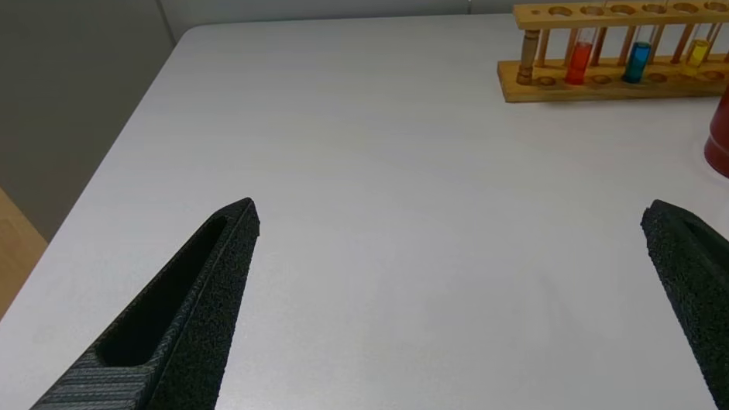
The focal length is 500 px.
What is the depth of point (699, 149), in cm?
47.1
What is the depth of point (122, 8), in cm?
68.7
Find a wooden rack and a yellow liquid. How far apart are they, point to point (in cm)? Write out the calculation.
Wooden rack: at (530, 76), depth: about 54.8 cm
Yellow liquid: at (699, 45), depth: about 55.5 cm
Difference in the image plane: about 19.5 cm
Depth difference = 55.5 - 54.8 = 0.7 cm
Distance = sqrt(difference in the image plane^2 + depth difference^2) = sqrt(19.5^2 + 0.7^2) = 19.5 cm
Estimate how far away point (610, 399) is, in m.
0.28
